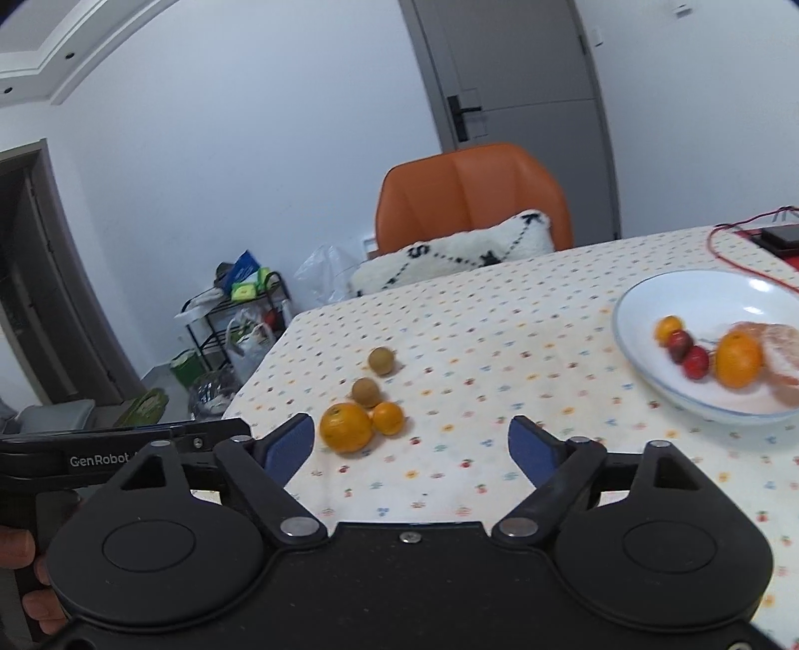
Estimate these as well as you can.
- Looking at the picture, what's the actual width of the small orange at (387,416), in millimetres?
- about 24mm
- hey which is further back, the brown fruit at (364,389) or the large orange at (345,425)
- the brown fruit
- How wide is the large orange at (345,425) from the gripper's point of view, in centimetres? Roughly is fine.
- about 4cm
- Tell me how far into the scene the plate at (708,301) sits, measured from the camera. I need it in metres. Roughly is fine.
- about 0.27m
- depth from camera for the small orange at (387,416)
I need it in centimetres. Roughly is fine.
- about 27cm
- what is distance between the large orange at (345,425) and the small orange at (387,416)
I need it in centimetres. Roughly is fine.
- about 3cm
